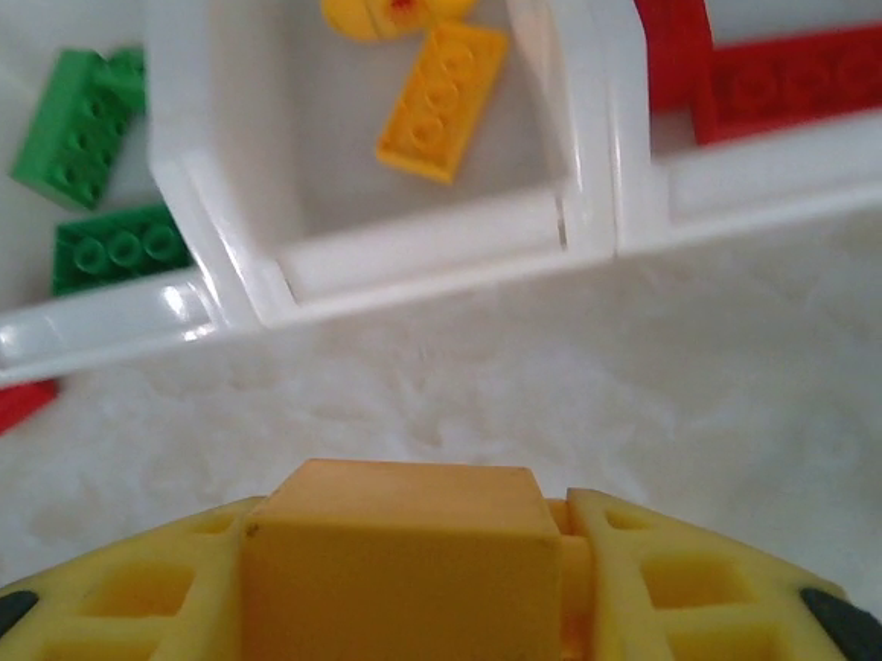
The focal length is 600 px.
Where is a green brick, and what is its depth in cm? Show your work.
Location: (78, 131)
Opposite edges: (51, 198), (104, 63)
Size in pixels = √((104 − 51)² + (198 − 63)²) = 145 px
True size ≈ 6.3 cm
Depth = focal length × true size ÷ size in pixels = 600 × 6.3 ÷ 145 = 26.1 cm
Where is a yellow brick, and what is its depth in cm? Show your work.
Location: (375, 561)
Opposite edges: (241, 561), (559, 561)
Size in pixels = 559 − 241 = 318 px
True size ≈ 3.8 cm
Depth = focal length × true size ÷ size in pixels = 600 × 3.8 ÷ 318 = 7.2 cm
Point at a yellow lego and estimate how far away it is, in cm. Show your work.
Location: (450, 83)
Opposite edges: (407, 82), (480, 113)
Size in pixels = √((480 − 407)² + (113 − 82)²) = 79 px
True size ≈ 3.2 cm
Depth = focal length × true size ÷ size in pixels = 600 × 3.2 ÷ 79 = 24.3 cm
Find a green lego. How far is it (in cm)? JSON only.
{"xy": [122, 75], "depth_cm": 25.4}
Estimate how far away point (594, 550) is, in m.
0.072
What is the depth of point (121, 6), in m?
0.273
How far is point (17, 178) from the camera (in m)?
0.248
